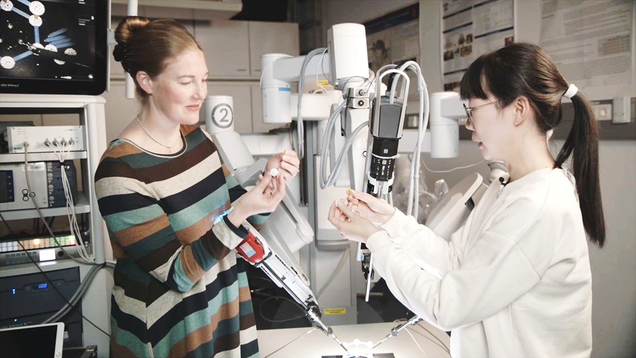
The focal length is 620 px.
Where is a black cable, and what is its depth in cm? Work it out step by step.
Position in the image: (57, 290)
Edge pixels: (5, 223), (108, 336)
Size in pixels = sqrt((108 - 5)**2 + (336 - 223)**2) = 153 px
Actual size ~ 42.2 cm
Depth = focal length * actual size / size in pixels = 620 * 42.2 / 153 = 171.0 cm
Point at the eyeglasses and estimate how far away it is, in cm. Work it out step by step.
Position in the image: (473, 108)
Edge pixels: (466, 114), (503, 101)
Size in pixels = sqrt((503 - 466)**2 + (114 - 101)**2) = 39 px
Actual size ~ 8.0 cm
Depth = focal length * actual size / size in pixels = 620 * 8.0 / 39 = 127.2 cm
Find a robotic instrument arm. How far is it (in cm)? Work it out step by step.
Position in the image: (278, 221)
Edge pixels: (211, 96), (344, 348)
Size in pixels = sqrt((344 - 211)**2 + (348 - 96)**2) = 285 px
Actual size ~ 73.7 cm
Depth = focal length * actual size / size in pixels = 620 * 73.7 / 285 = 160.3 cm
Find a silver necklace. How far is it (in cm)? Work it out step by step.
Position in the image: (157, 141)
Edge pixels: (136, 122), (175, 145)
Size in pixels = sqrt((175 - 136)**2 + (145 - 122)**2) = 45 px
Actual size ~ 10.2 cm
Depth = focal length * actual size / size in pixels = 620 * 10.2 / 45 = 140.5 cm
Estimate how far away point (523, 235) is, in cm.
110.5
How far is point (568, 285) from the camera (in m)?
1.145
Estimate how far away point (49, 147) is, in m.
1.678
